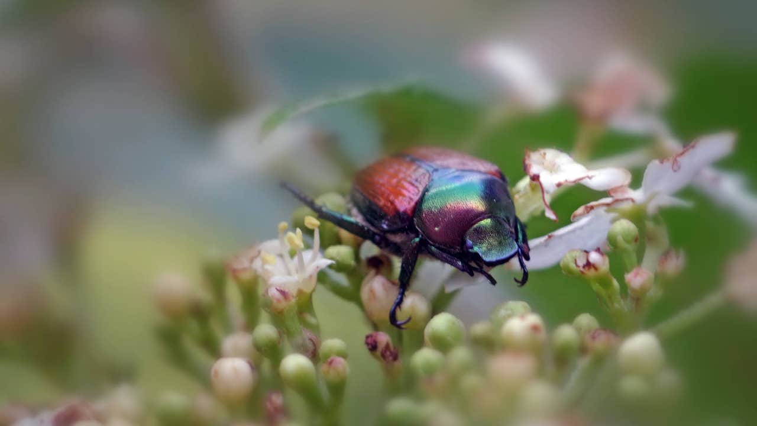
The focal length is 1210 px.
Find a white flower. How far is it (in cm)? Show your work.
Position in the image: (667, 177)
Endpoints: (573, 219), (734, 139)
Span in the image = √((734 - 573)² + (219 - 139)²) = 180 px
Actual span ≈ 1.0 cm
Distance = focal length × actual span / span in the image = 1210 × 1.0 / 180 = 6.7 cm
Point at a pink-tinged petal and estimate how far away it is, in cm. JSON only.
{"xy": [568, 174], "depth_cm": 6.7}
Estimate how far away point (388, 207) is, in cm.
7.4
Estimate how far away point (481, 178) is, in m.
0.07
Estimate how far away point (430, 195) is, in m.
0.07
